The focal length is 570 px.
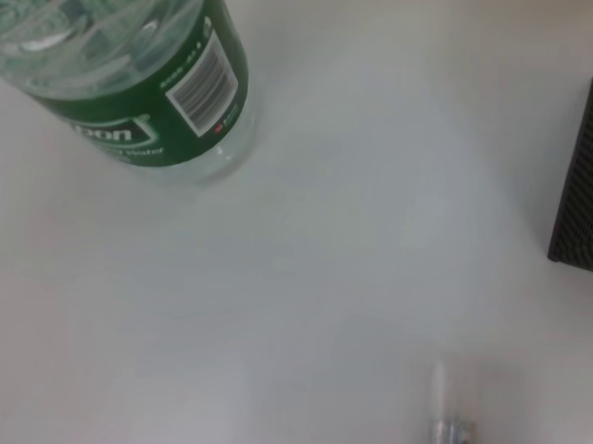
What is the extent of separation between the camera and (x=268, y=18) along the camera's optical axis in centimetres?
22.3

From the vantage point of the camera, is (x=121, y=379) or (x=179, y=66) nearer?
(x=179, y=66)

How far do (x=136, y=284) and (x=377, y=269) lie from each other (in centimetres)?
8.5

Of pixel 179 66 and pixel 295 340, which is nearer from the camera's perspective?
pixel 179 66

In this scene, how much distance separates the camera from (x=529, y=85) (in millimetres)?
208

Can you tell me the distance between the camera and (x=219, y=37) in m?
0.151

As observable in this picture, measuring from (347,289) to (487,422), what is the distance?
61mm

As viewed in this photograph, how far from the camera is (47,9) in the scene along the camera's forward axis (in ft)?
0.386

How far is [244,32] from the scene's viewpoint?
22.3 cm

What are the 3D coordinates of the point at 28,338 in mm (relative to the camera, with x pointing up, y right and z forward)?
(-41, -94, 206)

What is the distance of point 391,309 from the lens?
0.196 metres

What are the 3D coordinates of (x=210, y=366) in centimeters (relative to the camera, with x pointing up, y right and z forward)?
(-4.9, -2.9, 19.8)

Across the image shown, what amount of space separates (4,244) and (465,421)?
0.173 metres

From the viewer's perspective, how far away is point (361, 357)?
19.4 cm

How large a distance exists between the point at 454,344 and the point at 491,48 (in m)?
0.108

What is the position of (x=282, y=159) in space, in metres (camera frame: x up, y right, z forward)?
(0.023, -0.005, 0.211)

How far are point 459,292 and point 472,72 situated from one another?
0.265 ft

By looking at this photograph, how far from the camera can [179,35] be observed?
133mm

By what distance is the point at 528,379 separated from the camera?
187mm

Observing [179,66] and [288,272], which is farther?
[288,272]

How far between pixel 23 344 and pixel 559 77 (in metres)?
0.213
